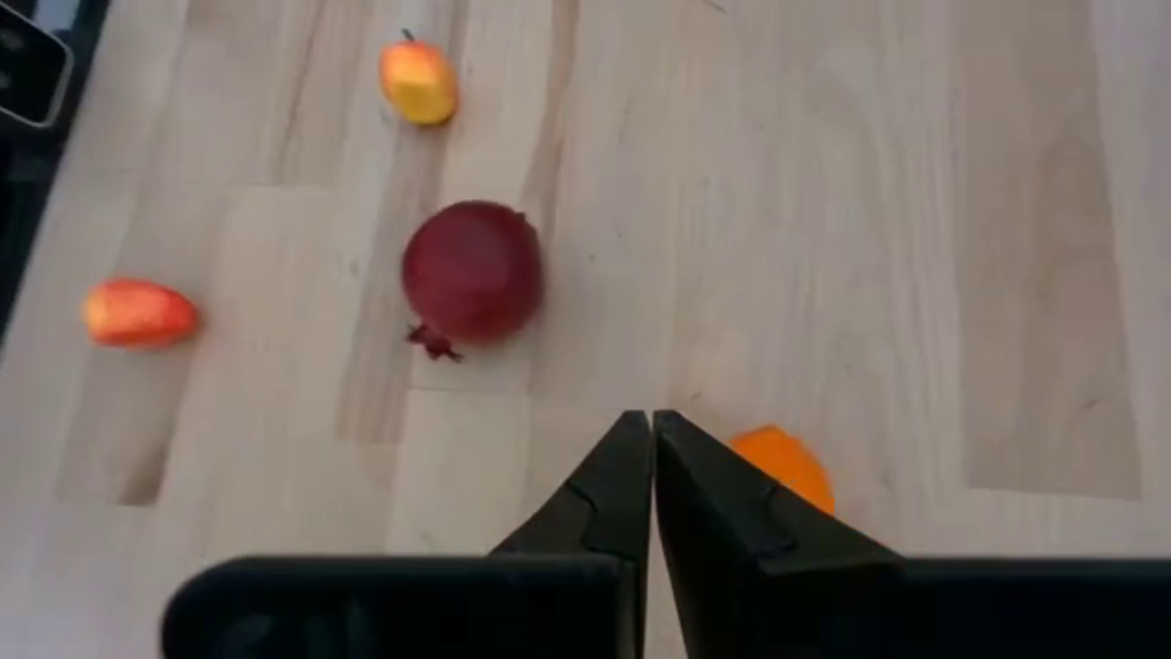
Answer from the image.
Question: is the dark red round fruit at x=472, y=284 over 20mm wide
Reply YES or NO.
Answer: YES

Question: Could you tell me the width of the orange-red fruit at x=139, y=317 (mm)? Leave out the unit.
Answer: 25

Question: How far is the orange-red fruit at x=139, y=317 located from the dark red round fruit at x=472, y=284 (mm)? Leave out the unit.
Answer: 135

